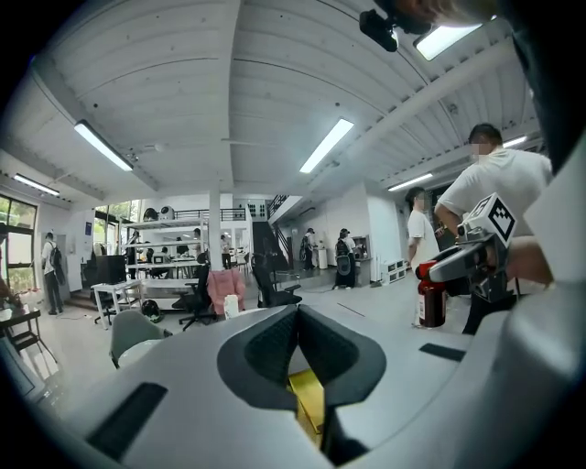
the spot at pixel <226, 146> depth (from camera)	1.66 m.
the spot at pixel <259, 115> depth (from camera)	1.42 m.
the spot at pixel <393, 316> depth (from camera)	1.73 m.
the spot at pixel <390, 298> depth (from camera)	2.35 m.
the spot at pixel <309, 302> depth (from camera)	2.76 m.
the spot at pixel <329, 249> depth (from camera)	4.73 m.
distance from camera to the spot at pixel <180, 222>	2.27 m.
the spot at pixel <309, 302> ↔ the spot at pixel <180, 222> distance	3.09 m.
